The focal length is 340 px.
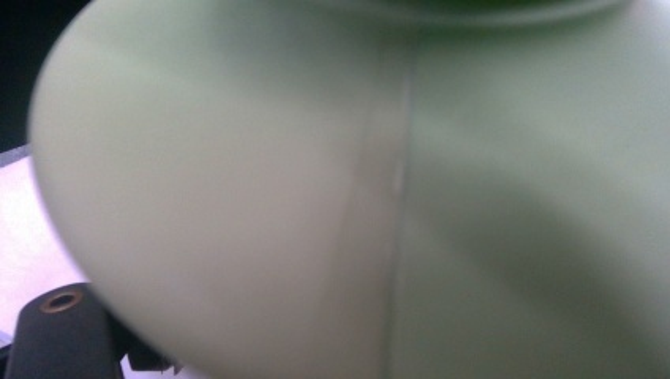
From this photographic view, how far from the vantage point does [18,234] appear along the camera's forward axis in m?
0.303
